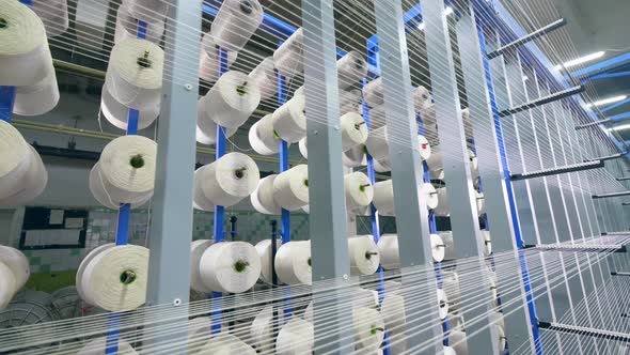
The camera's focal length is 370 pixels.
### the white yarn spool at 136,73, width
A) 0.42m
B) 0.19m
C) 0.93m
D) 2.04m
B

